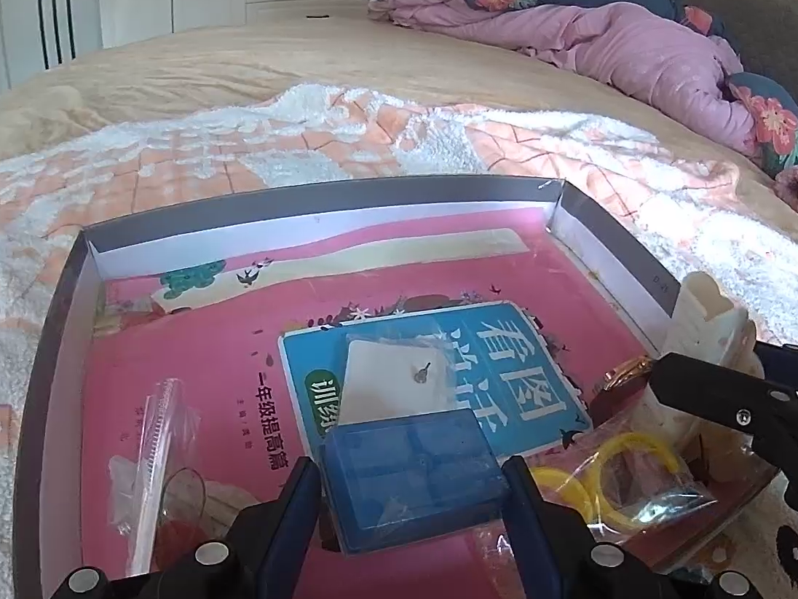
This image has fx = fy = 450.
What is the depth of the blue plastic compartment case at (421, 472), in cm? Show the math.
Real size ≈ 4.3 cm
Edges: (327, 494), (494, 456)
Size in the image = √((494 - 327)² + (494 - 456)²) = 171 px
Distance = focal length × real size / size in the image = 450 × 4.3 / 171 = 11.3 cm
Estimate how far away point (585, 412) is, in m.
0.19
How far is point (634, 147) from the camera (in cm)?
49.4
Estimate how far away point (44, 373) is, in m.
0.13
